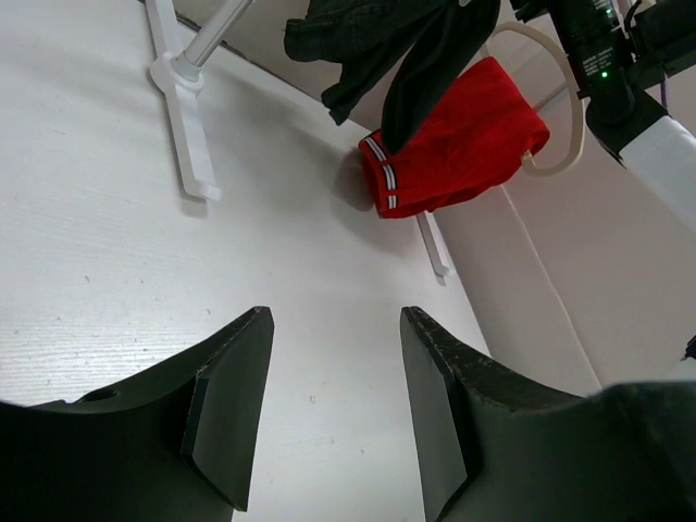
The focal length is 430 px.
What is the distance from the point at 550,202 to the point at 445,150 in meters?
0.316

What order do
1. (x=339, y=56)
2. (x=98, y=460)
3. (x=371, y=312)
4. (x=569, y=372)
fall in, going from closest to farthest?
1. (x=98, y=460)
2. (x=339, y=56)
3. (x=371, y=312)
4. (x=569, y=372)

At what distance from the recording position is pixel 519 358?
32.70 inches

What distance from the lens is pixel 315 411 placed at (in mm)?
440

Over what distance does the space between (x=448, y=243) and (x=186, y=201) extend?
0.653m

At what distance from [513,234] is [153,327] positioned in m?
0.725

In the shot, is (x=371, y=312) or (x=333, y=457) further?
(x=371, y=312)

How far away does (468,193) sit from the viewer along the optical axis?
0.751 metres

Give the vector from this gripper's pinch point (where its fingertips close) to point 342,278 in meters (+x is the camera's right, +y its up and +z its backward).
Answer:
(-0.006, 0.000, -0.431)

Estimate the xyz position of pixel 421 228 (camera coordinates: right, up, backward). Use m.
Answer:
(0.139, 0.076, -0.843)

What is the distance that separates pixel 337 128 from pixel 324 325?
43.4 centimetres

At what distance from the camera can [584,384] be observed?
74.9 centimetres

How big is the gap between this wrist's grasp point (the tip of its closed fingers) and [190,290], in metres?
0.291

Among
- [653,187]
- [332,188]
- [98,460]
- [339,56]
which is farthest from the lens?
[332,188]

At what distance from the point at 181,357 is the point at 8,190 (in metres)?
0.330

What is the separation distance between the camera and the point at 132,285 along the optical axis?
1.187ft

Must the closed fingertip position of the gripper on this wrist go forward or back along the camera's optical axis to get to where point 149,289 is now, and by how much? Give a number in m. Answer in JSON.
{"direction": "forward", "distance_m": 0.222}

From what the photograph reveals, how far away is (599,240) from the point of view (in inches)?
29.97

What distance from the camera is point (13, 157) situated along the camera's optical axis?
1.115 ft

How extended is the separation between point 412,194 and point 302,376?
33.0 cm

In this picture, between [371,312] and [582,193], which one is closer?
[371,312]

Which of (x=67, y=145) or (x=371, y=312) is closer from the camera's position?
(x=67, y=145)

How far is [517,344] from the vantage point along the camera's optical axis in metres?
0.837

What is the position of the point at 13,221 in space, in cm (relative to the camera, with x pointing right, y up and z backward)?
(-25.4, 3.5, -31.7)

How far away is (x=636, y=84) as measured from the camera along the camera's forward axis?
42.8 cm

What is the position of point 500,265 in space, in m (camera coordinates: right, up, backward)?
(0.310, 0.003, -0.880)

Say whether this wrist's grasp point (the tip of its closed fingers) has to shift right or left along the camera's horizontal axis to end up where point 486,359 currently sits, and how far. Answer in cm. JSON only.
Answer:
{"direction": "right", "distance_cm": 3.6}
